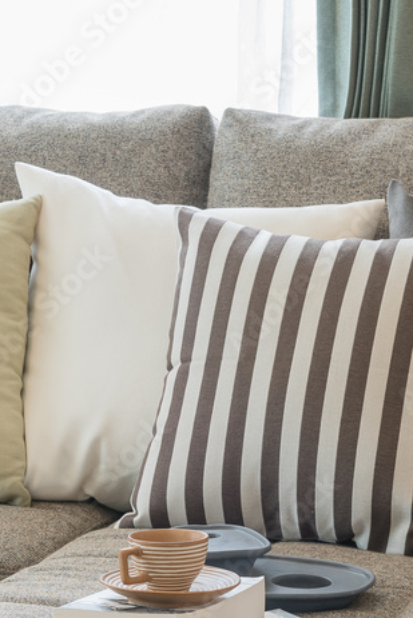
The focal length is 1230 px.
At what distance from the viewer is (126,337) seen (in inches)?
73.3

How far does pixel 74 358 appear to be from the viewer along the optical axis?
189 cm

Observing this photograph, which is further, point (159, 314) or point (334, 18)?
point (334, 18)

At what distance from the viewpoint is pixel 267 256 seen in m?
1.71

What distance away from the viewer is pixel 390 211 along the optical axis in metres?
1.86

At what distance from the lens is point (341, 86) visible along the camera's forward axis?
2.50 meters

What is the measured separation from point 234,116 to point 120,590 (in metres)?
1.14

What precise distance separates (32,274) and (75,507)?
41 cm

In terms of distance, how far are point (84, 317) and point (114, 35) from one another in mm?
1057

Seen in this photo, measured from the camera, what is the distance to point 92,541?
1647 millimetres

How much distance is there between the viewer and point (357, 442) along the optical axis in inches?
62.1

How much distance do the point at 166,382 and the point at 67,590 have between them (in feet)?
1.38

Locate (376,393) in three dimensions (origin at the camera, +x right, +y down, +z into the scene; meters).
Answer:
(0.22, 0.11, 1.59)

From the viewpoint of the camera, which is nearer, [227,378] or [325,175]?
[227,378]

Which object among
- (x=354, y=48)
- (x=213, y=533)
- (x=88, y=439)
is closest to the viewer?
(x=213, y=533)

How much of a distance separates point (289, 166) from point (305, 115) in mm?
645

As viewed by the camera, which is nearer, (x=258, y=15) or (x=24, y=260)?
(x=24, y=260)

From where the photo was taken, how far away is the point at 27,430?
6.17 ft

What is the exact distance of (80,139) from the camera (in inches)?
86.8

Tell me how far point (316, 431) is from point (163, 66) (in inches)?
53.4

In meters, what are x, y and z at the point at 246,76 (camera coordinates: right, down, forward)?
(0.08, -0.50, 2.64)

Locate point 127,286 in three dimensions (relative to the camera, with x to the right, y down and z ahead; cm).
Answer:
(-12, -3, 189)

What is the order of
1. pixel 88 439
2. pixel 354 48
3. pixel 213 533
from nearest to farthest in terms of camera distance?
pixel 213 533
pixel 88 439
pixel 354 48
